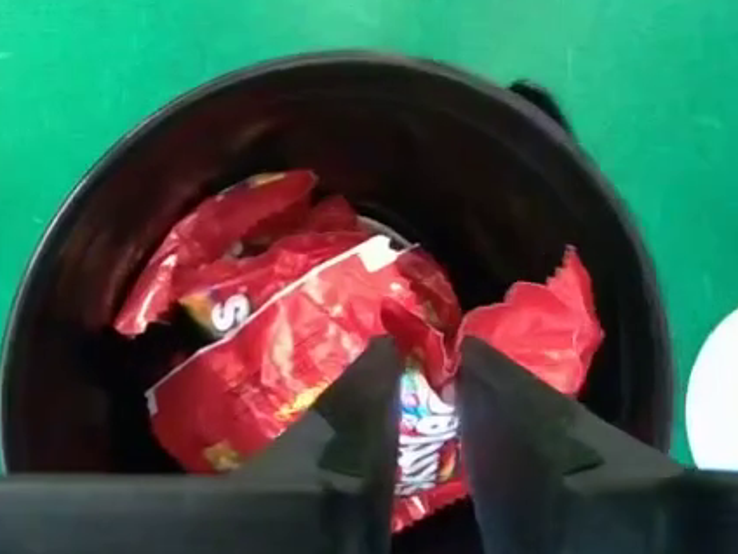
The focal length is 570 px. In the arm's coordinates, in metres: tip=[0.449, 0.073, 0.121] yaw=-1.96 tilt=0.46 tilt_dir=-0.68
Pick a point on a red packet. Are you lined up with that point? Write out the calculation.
Red packet: pixel (420, 436)
Spot straight below the gripper: (364, 339)
Gap right in the picture ≈ 0.005 m
Gap up in the picture ≈ -0.022 m
Picture right, in the arm's axes = (cos(yaw), sin(yaw)) = (cos(-1.96), sin(-1.96)) = (-0.379, -0.925)
Picture up, in the arm's axes = (-sin(yaw), cos(yaw)) = (0.925, -0.379)
Move = gap right * picture right + gap up * picture up = 0.005 * (-0.379, -0.925) + (-0.022) * (0.925, -0.379) = (-0.022, 0.004) m
Target = tip + move = (0.449, 0.073) + (-0.022, 0.004) = (0.427, 0.077) m
Length of the move = sqrt((-0.022)^2 + 0.004^2) = 0.022 m
Lined up (within 0.02 m)? 0.022 >= 0.02, so no
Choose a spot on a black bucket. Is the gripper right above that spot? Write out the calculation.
Black bucket: pixel (14, 349)
Spot straight below the gripper: (364, 339)
Gap right in the picture ≈ -0.081 m
Gap up in the picture ≈ 0.003 m
Picture right, in the arm's axes = (cos(yaw), sin(yaw)) = (cos(-1.96), sin(-1.96)) = (-0.379, -0.925)
Picture up, in the arm's axes = (-sin(yaw), cos(yaw)) = (0.925, -0.379)
Move = gap right * picture right + gap up * picture up = -0.081 * (-0.379, -0.925) + 0.003 * (0.925, -0.379) = (0.033, 0.074) m
Target = tip + move = (0.449, 0.073) + (0.033, 0.074) = (0.482, 0.147) m
Length of the move = sqrt(0.033^2 + 0.074^2) = 0.081 m
Lined up (within 0.02 m)? 0.081 >= 0.02, so no
